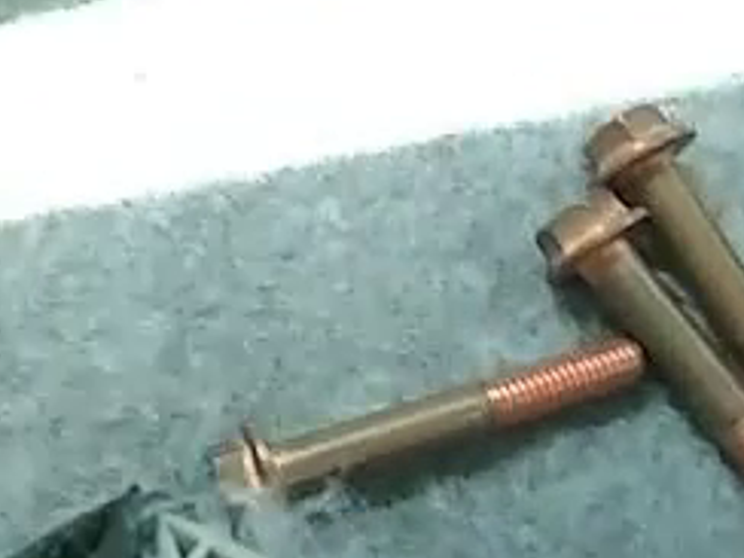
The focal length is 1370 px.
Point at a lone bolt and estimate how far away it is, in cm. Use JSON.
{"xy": [434, 419], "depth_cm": 22.5}
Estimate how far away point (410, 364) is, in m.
0.24
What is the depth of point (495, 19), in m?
0.26
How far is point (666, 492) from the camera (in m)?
0.23
